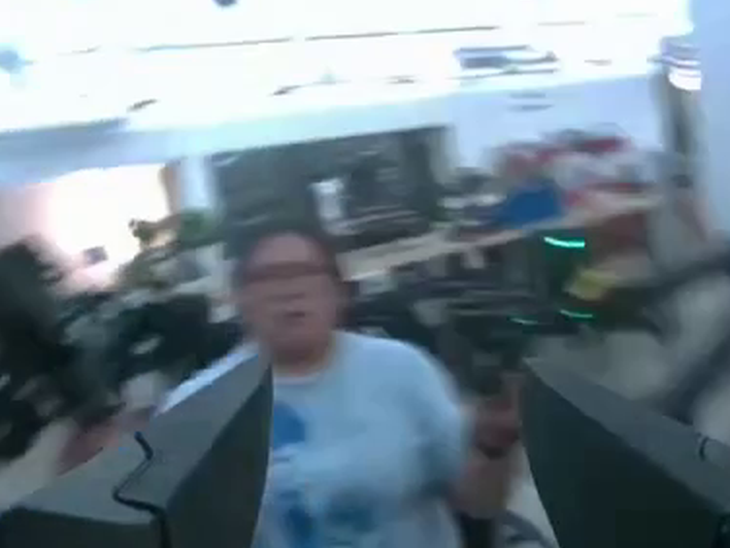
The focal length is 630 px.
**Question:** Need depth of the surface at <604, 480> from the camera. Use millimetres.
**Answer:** It's 80 mm away.

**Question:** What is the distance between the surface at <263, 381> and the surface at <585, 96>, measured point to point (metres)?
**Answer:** They're about 3.297 m apart.

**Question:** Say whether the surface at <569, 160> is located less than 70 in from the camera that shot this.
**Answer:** no

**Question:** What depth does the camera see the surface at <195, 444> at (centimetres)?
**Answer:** 7.1 cm.

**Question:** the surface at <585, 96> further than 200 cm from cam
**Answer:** yes

